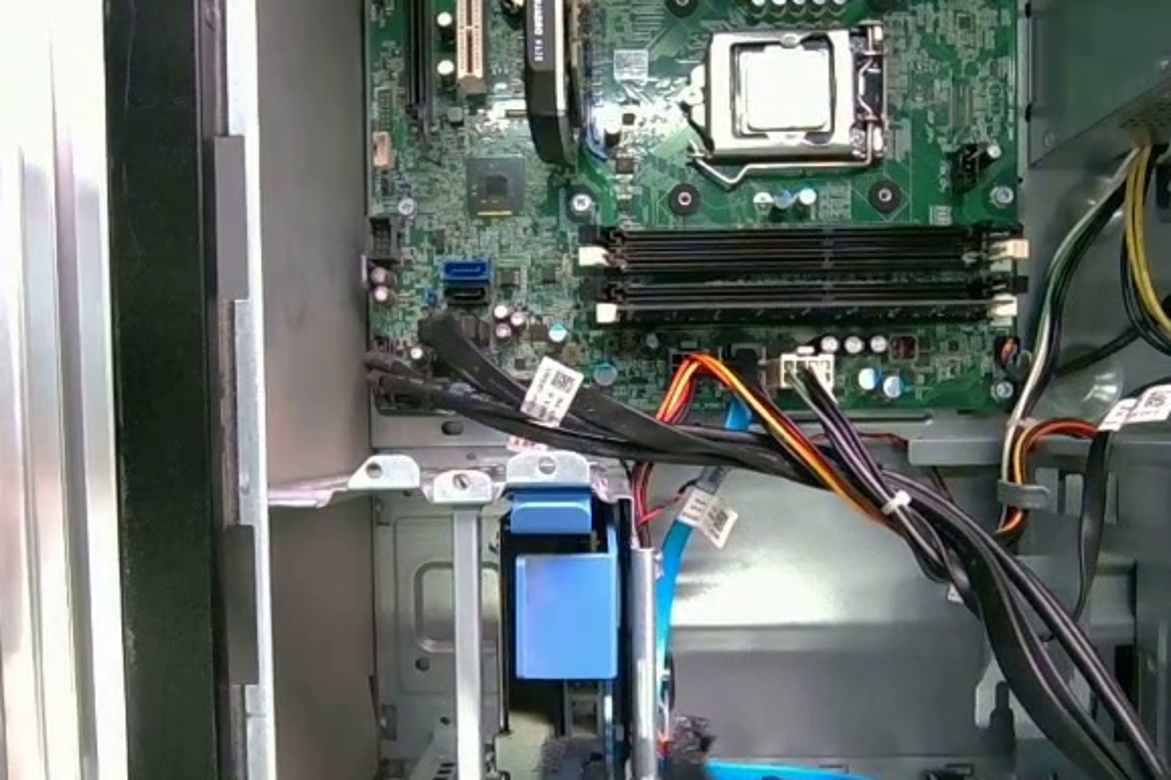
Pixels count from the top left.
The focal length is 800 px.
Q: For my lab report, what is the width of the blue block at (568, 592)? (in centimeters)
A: Looks like 2.1 cm.
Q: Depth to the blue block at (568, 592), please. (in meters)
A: 0.167 m, roughly.
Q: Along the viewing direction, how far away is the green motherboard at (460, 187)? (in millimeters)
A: It's 304 mm away.
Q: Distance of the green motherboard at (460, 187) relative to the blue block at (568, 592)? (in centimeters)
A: It's about 19.4 cm.
